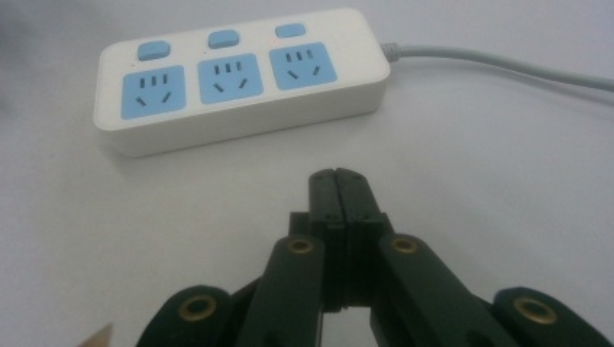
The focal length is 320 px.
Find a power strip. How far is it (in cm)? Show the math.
Location: (199, 87)
Edge pixels: (96, 104), (385, 58)
Size in pixels = √((385 − 96)² + (104 − 58)²) = 293 px
Real size ≈ 16.5 cm
Depth = focal length × real size / size in pixels = 320 × 16.5 / 293 = 18.0 cm
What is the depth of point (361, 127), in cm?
19.8
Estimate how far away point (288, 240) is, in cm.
7.6
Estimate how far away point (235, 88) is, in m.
0.174
